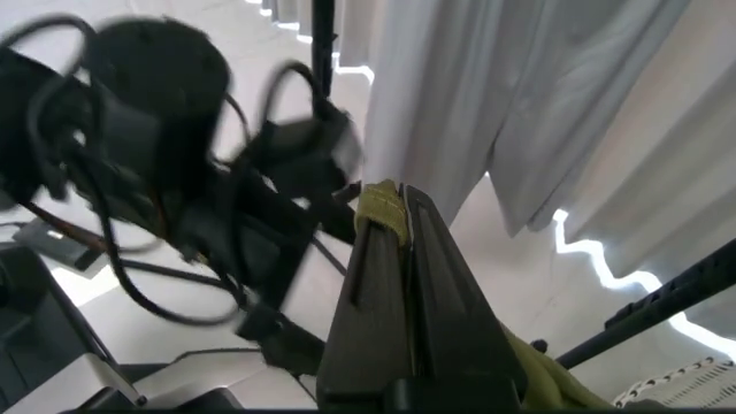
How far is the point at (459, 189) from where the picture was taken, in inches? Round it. 24
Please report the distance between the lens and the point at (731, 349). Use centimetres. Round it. 104
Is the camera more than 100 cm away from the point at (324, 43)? no
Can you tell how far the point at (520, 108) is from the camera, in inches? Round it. 21
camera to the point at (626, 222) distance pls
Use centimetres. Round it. 108
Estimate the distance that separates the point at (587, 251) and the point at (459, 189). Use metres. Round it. 0.83
